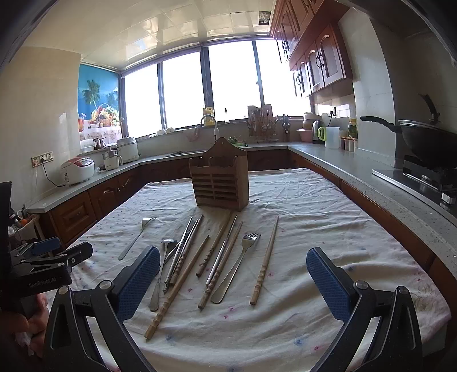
- Which of the fork located at (246, 243) and the chopsticks located at (266, 259) is at the greater distance from the camera?
- Of the fork located at (246, 243) and the chopsticks located at (266, 259), the more distant from the viewpoint is the fork.
- What does the utensil holder located at (219, 179) measure across? Measure in millimeters.
- Measured across, the utensil holder located at (219, 179) comes to 157 mm.
- Find the depth of the utensil holder located at (219, 179). Measure in millimeters.
- Seen from the camera, the utensil holder located at (219, 179) lies at a depth of 437 mm.
